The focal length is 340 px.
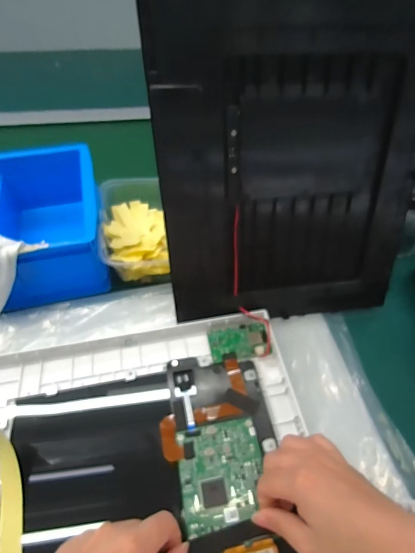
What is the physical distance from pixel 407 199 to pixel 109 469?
1.00 m

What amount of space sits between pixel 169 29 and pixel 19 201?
36.9 centimetres

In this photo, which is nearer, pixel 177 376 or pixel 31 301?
pixel 177 376

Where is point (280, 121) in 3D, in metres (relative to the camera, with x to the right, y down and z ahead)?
(0.061, -0.125, 0.293)

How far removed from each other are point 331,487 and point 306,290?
8.13 inches

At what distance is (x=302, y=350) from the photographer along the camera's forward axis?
354mm

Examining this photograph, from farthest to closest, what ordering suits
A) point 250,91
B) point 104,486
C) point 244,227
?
point 104,486 → point 244,227 → point 250,91

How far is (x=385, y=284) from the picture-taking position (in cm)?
37.6

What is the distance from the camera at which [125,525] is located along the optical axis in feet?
0.66

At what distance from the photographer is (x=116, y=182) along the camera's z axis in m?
0.49

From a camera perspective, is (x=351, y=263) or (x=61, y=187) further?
(x=61, y=187)

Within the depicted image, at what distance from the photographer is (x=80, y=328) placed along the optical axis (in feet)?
1.23

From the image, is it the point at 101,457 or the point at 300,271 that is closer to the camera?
the point at 300,271

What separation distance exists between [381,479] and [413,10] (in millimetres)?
369

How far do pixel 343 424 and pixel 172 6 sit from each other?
350mm

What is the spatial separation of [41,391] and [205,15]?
33.5 cm

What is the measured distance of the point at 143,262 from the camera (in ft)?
1.34

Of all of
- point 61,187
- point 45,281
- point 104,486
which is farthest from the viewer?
point 104,486

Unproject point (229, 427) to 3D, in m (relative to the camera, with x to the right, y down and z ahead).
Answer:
(0.019, 0.136, 0.289)

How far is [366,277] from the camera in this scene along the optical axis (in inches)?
14.32

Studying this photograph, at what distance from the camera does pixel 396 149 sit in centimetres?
31.3

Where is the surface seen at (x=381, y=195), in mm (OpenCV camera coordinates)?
(168, -76, 329)

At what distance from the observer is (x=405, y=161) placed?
1.058ft
